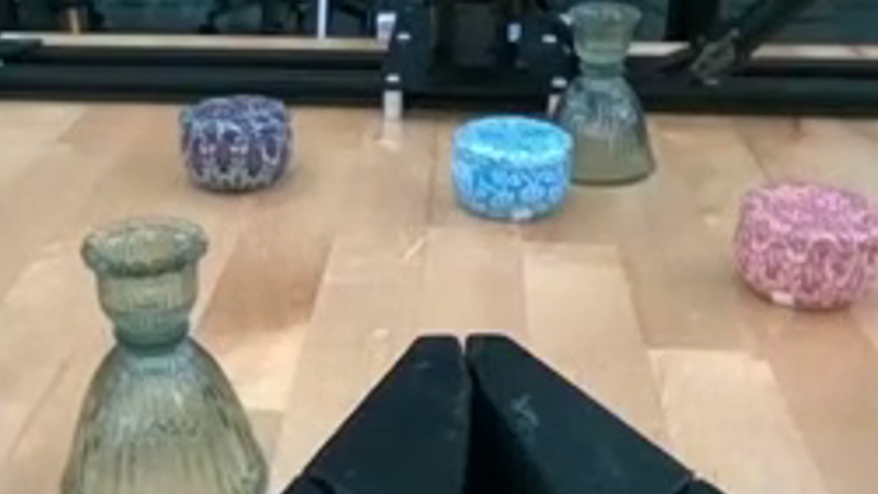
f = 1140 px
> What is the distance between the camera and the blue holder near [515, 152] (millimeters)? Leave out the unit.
586
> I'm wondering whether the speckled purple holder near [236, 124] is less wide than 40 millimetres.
No
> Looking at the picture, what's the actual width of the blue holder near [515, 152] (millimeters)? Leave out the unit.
60
